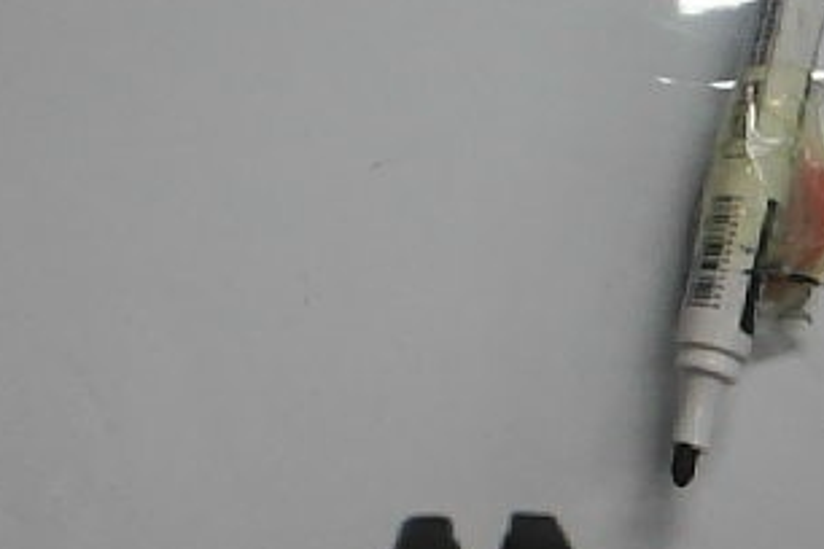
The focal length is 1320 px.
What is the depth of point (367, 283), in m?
0.291
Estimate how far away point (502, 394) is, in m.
0.281
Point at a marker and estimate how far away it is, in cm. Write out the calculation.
Location: (749, 178)
Edges: (712, 161), (790, 180)
Size in pixels = sqrt((790 - 712)^2 + (180 - 161)^2) = 80 px
True size: about 1.6 cm
Distance = focal length * true size / size in pixels = 1320 * 1.6 / 80 = 26.4 cm
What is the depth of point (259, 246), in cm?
29.6
